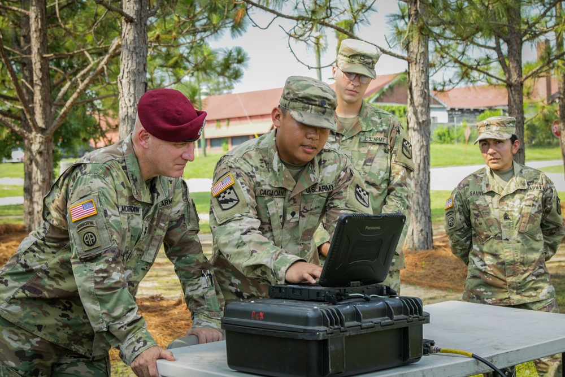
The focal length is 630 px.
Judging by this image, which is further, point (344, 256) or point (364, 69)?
point (364, 69)

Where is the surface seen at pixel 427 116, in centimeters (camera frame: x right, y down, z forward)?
(211, -104, 916)

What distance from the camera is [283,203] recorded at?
9.73 feet

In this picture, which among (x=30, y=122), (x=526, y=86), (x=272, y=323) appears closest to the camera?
(x=272, y=323)

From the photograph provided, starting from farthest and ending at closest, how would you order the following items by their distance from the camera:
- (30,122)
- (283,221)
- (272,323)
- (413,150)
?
1. (413,150)
2. (30,122)
3. (283,221)
4. (272,323)

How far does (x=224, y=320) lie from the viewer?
2.13m

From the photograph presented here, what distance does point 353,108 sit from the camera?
404cm

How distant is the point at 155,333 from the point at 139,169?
3177 millimetres

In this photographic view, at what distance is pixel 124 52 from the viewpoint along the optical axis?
5.64 metres

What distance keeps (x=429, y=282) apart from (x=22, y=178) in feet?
63.9

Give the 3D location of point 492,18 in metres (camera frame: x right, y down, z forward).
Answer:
(3.15, -2.54, 9.42)

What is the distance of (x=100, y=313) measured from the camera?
2.29 metres

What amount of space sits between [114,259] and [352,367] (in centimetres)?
96

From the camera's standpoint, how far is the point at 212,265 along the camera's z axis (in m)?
3.13

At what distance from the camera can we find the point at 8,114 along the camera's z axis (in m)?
8.70

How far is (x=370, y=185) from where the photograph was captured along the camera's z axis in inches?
157

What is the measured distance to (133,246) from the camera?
2.65 m

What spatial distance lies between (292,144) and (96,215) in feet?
2.99

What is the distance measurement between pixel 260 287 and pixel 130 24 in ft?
11.6

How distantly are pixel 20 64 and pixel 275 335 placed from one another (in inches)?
408

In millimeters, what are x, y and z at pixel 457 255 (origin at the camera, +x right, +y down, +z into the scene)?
(1330, 510, 4773)

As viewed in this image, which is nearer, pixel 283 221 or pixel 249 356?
pixel 249 356

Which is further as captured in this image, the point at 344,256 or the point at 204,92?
the point at 204,92
